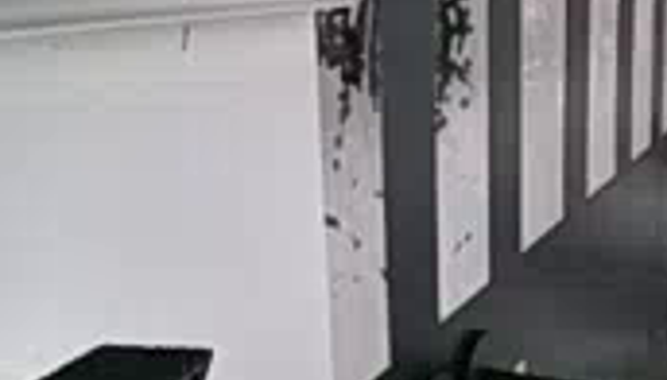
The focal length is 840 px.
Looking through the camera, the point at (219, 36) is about fifty-seven centimetres away.
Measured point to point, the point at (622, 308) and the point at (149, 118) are four hundred eighty-five centimetres apart.
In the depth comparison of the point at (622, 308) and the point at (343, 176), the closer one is the point at (343, 176).
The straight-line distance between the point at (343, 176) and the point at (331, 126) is fourteen centimetres.
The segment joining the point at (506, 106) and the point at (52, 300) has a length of two hundred sixty-eight centimetres.
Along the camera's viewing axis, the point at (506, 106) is three hundred three centimetres out.
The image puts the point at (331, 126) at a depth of two hundred seven centimetres.
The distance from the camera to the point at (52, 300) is forty-eight centimetres.
